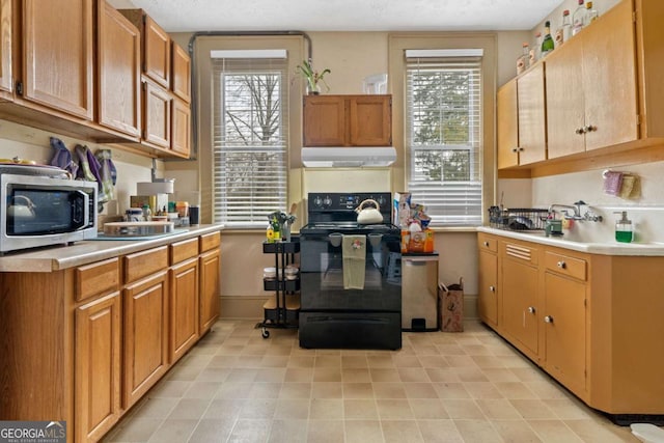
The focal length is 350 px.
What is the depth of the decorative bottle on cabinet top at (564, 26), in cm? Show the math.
Opposite edges: (565, 9), (563, 42)
Physical size ≈ 23.1 cm
Apparent size = sqrt((565 - 563)^2 + (42 - 9)^2) = 33 px
Depth = focal length * physical size / apparent size = 350 * 23.1 / 33 = 245.0 cm
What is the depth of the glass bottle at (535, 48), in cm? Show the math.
Opposite edges: (535, 31), (533, 64)
Physical size ≈ 27.0 cm
Apparent size = sqrt((535 - 533)^2 + (64 - 31)^2) = 33 px
Depth = focal length * physical size / apparent size = 350 * 27.0 / 33 = 286.4 cm
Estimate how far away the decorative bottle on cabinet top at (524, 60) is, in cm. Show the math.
Opposite edges: (528, 42), (517, 74)
Physical size ≈ 28.6 cm
Apparent size = sqrt((528 - 517)^2 + (74 - 42)^2) = 34 px
Depth = focal length * physical size / apparent size = 350 * 28.6 / 34 = 294.4 cm
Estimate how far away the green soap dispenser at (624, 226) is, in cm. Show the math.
Opposite edges: (624, 210), (624, 242)
Physical size ≈ 18.7 cm
Apparent size = 242 - 210 = 32 px
Depth = focal length * physical size / apparent size = 350 * 18.7 / 32 = 204.5 cm
